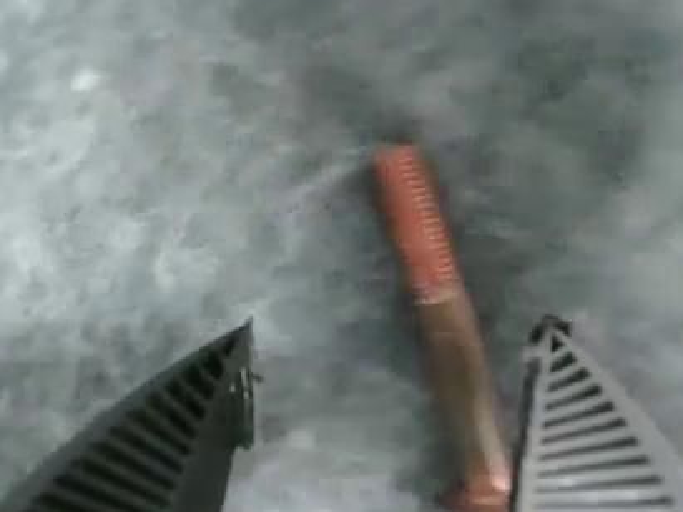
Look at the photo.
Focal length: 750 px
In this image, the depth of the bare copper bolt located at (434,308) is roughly 13 centimetres.
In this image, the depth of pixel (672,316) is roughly 14 centimetres.
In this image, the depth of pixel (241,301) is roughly 14 centimetres.
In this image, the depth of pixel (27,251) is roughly 14 centimetres.
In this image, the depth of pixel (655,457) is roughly 9 centimetres.
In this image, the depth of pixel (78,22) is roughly 14 centimetres.
